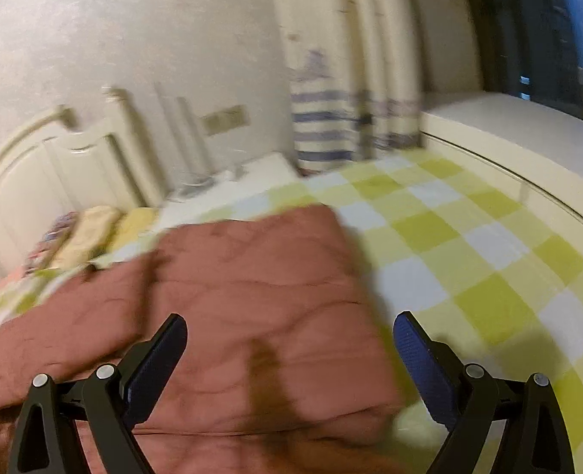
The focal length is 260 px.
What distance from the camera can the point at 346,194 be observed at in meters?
0.34

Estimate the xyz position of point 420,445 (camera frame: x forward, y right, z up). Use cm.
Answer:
(10.0, 7.2, -11.5)

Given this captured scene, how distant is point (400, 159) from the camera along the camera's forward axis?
388 mm

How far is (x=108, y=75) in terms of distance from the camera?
0.73 meters

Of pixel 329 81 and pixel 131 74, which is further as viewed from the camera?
pixel 131 74

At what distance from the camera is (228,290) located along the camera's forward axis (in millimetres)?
184

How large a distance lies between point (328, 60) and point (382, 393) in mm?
763

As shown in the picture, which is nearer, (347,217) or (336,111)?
(347,217)

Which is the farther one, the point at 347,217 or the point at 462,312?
the point at 347,217

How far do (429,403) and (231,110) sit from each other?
1.08m

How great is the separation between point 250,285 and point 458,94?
2.154ft

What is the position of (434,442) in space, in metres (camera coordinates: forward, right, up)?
(0.099, 0.080, -0.114)

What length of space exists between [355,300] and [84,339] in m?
0.22

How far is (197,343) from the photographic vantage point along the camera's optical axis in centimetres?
15.8

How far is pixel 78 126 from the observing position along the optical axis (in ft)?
2.62

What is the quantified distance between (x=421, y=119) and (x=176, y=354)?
1.531 ft

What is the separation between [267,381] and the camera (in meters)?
0.12

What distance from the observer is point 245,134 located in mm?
1008

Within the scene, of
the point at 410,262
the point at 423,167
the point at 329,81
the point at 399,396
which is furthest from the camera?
the point at 329,81

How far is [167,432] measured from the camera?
114 millimetres

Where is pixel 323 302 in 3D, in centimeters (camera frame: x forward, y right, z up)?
(15.3, 1.9, -3.9)

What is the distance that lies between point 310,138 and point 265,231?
611 mm

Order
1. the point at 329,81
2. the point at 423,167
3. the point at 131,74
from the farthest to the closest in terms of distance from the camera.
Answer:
the point at 131,74 > the point at 329,81 > the point at 423,167
